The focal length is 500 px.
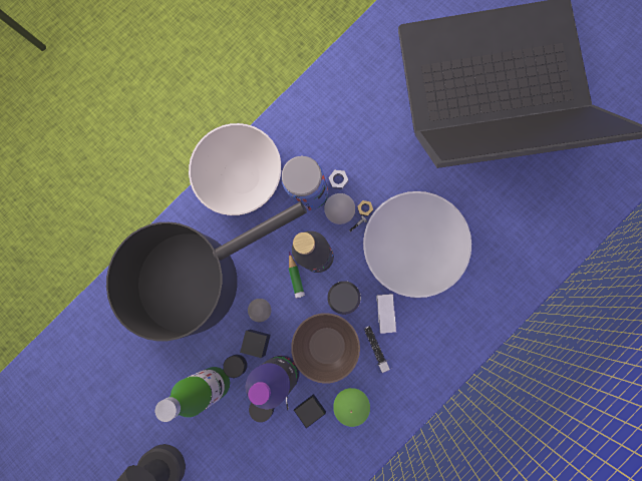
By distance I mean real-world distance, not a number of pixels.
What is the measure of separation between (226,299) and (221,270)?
0.231 feet

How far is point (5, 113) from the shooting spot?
1933 millimetres

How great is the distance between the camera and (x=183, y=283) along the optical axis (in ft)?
3.110

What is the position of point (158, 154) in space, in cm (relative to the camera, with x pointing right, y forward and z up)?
(-60.3, 186.3, 31.9)

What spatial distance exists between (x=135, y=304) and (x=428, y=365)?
0.546 meters

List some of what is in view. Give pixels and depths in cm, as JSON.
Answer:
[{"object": "cube", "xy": [255, 343], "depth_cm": 88.8}, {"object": "bottle", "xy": [312, 252], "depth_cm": 73.2}, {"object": "laptop", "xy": [503, 85], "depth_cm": 93.3}, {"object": "ball", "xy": [259, 310], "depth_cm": 89.1}]

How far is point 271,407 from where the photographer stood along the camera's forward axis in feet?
2.519

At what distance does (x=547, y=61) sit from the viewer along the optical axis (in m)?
0.932

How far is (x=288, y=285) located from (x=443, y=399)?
346 millimetres

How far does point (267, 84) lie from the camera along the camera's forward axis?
1.860m

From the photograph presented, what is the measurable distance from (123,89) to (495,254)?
1.576 m

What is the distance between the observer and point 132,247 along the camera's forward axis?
0.888m

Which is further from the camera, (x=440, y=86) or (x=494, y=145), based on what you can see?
(x=440, y=86)

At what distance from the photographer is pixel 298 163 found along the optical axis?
822mm

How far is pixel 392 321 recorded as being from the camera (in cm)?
86.5

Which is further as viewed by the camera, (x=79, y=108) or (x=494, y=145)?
(x=79, y=108)

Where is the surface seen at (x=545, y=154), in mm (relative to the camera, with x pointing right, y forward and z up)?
(414, 925, 158)
